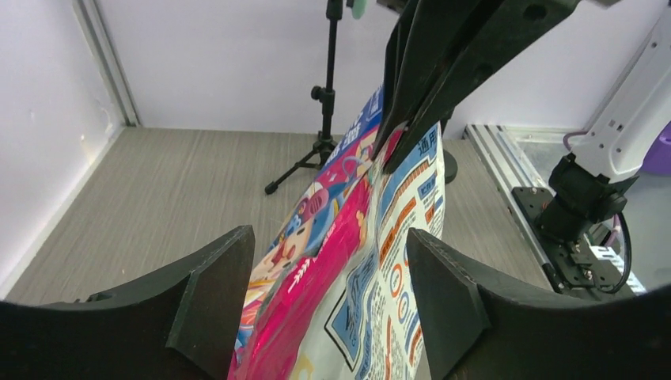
### Please identify which of point (54,289) and point (155,98) is nearest the camera.
Point (54,289).

### How far is point (314,31) from me, looking through this camera?
61.3 centimeters.

### Give me the direct distance from point (395,328) to point (479,150).
55.8 centimeters.

### camera to point (395,328) distance pls
24.6 centimeters.

### Judging from the image, how far is point (111,347) from point (54,289)?
48.6 centimeters.

